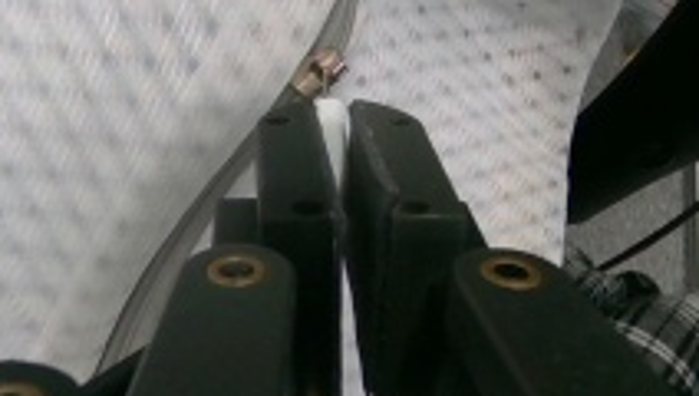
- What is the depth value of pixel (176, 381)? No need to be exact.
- 6 cm.
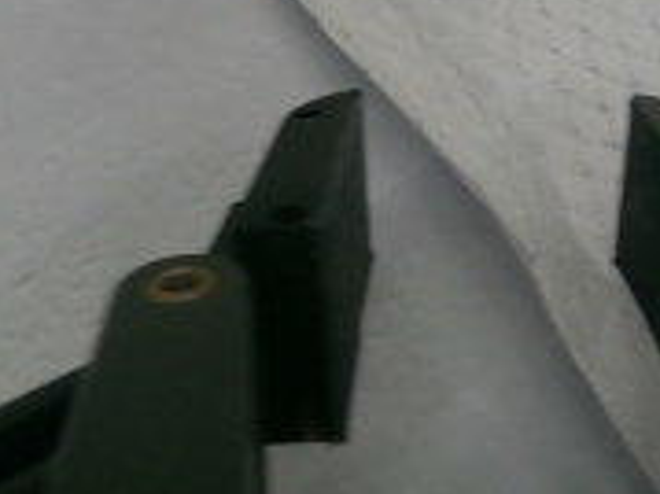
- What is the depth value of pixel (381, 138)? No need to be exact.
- 13 cm.
